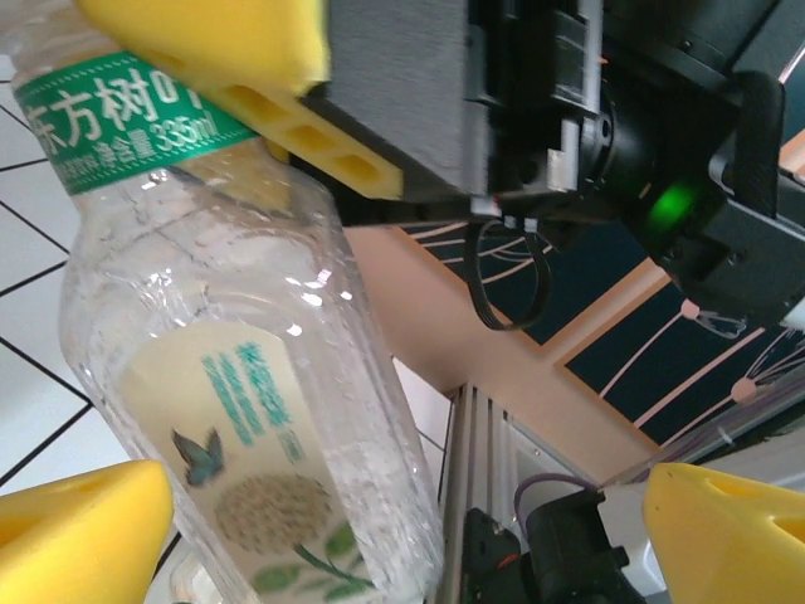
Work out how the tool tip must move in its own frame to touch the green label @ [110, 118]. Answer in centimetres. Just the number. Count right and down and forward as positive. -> -5.0, -6.4, 1.8
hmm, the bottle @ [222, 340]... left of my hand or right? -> left
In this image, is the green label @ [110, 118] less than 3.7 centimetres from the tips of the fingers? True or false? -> False
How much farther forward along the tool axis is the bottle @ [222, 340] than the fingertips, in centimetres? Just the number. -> 0.7
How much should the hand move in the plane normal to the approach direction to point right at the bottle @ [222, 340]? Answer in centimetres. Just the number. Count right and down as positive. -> -3.3, -2.8
